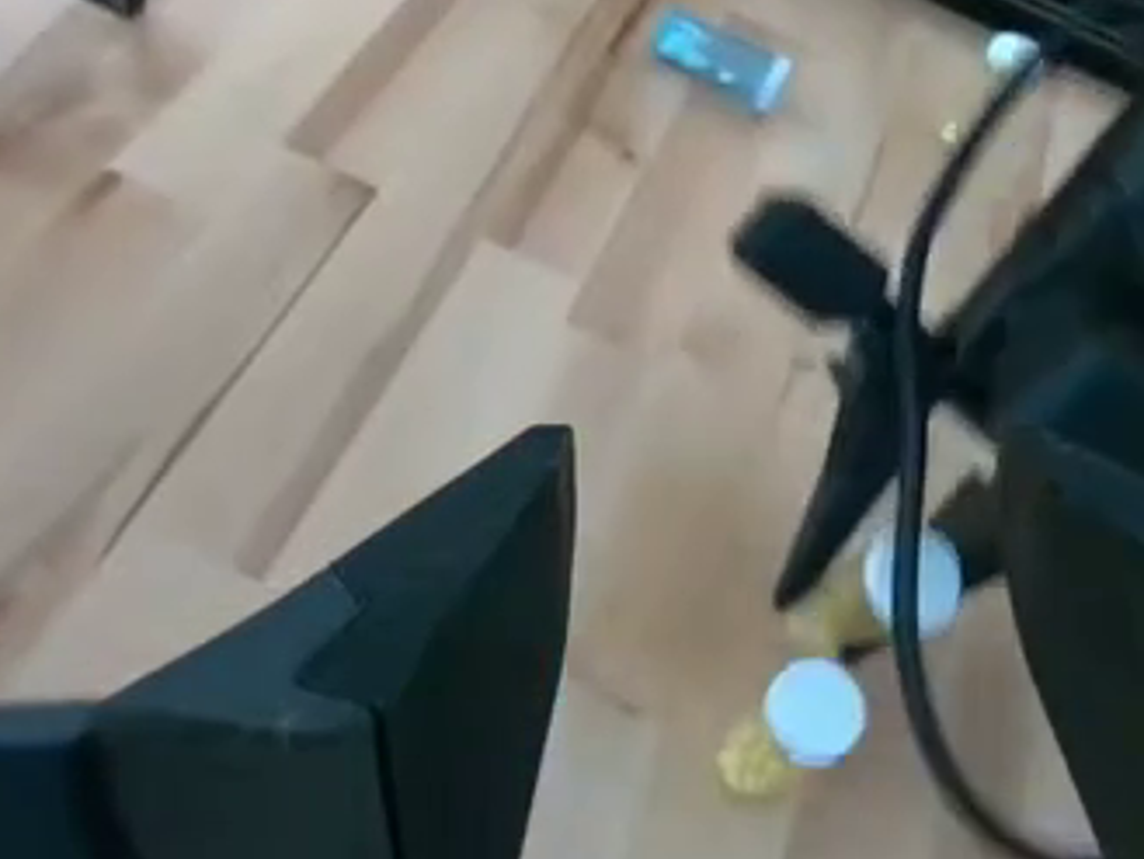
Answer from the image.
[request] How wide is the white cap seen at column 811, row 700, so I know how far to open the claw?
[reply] 27 mm
